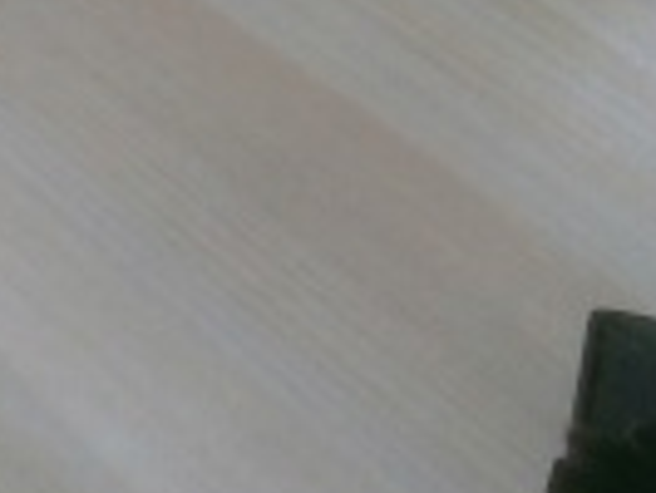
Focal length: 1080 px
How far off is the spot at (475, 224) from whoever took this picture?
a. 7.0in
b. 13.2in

a

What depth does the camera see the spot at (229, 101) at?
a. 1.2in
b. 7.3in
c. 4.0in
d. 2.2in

b

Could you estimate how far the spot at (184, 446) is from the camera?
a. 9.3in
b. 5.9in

b

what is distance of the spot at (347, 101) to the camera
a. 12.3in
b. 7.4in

b

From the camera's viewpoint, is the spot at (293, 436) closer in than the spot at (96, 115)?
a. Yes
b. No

a

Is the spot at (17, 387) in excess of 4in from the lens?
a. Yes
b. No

a

